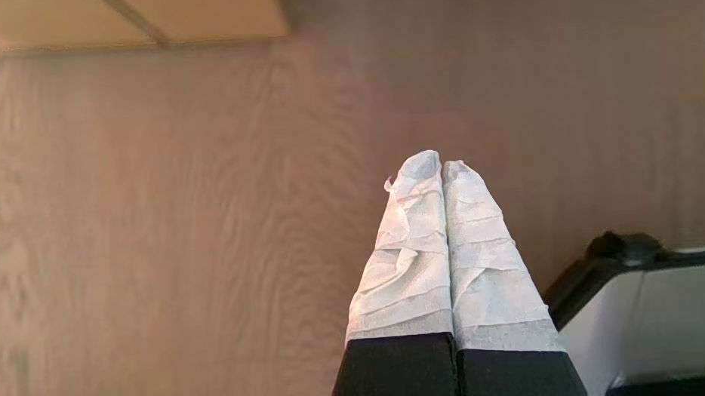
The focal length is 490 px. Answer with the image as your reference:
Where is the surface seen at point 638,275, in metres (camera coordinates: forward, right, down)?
(0.419, 0.255, 0.070)

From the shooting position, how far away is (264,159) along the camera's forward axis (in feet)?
2.209

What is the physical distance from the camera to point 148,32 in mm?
602

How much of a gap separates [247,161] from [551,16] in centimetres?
47.3

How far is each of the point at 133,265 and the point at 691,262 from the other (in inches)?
25.46

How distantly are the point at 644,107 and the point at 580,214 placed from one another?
0.185 m

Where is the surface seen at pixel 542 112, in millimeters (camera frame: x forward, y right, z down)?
(680, 271, -122)

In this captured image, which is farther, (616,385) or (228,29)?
(228,29)

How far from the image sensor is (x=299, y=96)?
2.205ft

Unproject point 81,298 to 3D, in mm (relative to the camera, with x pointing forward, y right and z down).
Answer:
(671, -354, 132)

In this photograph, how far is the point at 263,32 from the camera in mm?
636

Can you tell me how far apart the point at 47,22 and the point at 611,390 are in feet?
2.233

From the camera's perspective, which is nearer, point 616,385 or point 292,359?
point 616,385

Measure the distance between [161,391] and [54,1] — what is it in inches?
19.23

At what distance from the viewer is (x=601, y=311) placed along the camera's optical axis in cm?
42.3

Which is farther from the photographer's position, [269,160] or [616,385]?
[269,160]

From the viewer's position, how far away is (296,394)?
683 mm

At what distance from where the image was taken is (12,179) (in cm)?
66.3

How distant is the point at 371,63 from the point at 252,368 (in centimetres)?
44.7

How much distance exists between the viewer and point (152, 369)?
677mm

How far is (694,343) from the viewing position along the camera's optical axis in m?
0.426
